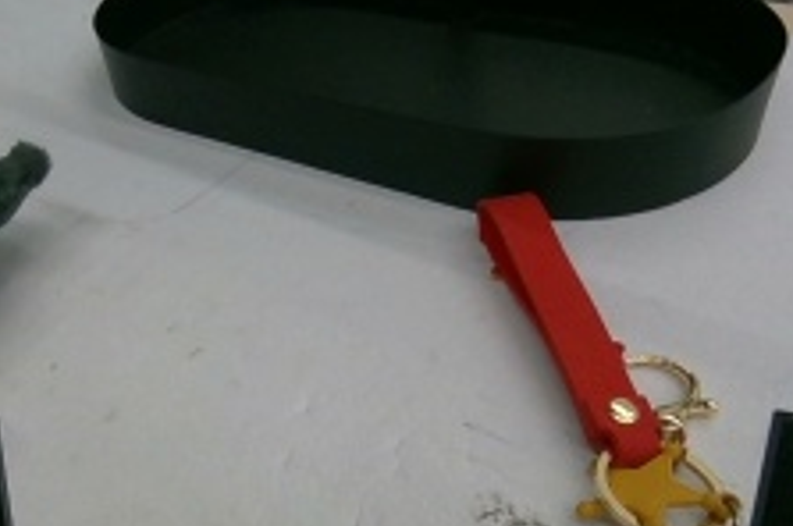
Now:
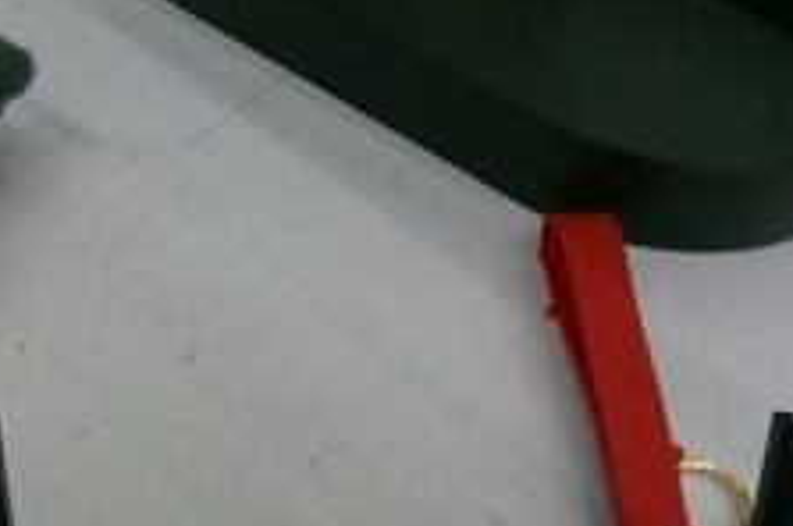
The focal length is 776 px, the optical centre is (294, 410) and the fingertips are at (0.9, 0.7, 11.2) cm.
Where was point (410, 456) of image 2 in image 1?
[391, 392]
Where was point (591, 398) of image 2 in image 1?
[537, 321]
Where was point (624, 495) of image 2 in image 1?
[574, 379]
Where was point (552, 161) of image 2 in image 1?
[476, 162]
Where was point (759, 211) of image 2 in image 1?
[655, 168]
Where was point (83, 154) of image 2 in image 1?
[94, 231]
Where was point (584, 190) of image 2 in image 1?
[509, 185]
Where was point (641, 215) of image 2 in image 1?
[563, 192]
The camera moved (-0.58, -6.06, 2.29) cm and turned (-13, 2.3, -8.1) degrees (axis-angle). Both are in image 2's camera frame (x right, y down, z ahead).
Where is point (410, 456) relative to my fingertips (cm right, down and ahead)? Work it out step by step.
In image 1: (391, 392)
Lens distortion: small
Without the rotation = (391, 392) rotated by (13, -2.3, 8.1) degrees = (376, 225)
Parallax in y = 225 - 456 = -231 px
Pixels from centre = 225 - 410 = -185 px
Depth = (focal length · move down - pixels from centre · move ahead) / parallax = (776 · (-6.06) - (-185) · 2.29) / (-231) = (-4702.56 - (-423.65)) / (-231) = -4278.91 / (-231) = 18.5 cm
Right of the camera = (x - centre x) · depth / focal length = (410 - 294) · 18.5 / 776 = 2.8 cm
Down from the camera = (y - centre y) · depth / focal length = (456 - 410) · 18.5 / 776 = 1.1 cm
Offset = (right, down, depth) - fingertips = (2.8, 1.1, 18.5) - (0.9, 0.7, 11.2) = (1.9, 0.4, 7.3) cm
Between the fingers? no
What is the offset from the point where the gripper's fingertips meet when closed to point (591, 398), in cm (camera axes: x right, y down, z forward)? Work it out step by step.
In image 1: (537, 321)
Lens distortion: small
Without the rotation = (537, 321) rotated by (13, -2.3, 8.1) degrees = (537, 173)
Parallax in y = 173 - 398 = -225 px
Pixels from centre = 173 - 410 = -237 px
Depth = (focal length · move down - pixels from centre · move ahead) / parallax = (776 · (-6.06) - (-237) · 2.29) / (-225) = (-4702.56 - (-542.73)) / (-225) = -4159.83 / (-225) = 18.5 cm
Right of the camera = (x - centre x) · depth / focal length = (591 - 294) · 18.5 / 776 = 7.1 cm
Down from the camera = (y - centre y) · depth / focal length = (398 - 410) · 18.5 / 776 = -0.3 cm
Offset = (right, down, depth) - fingertips = (7.1, -0.3, 18.5) - (0.9, 0.7, 11.2) = (6.2, -1.0, 7.3) cm
Between the fingers? no
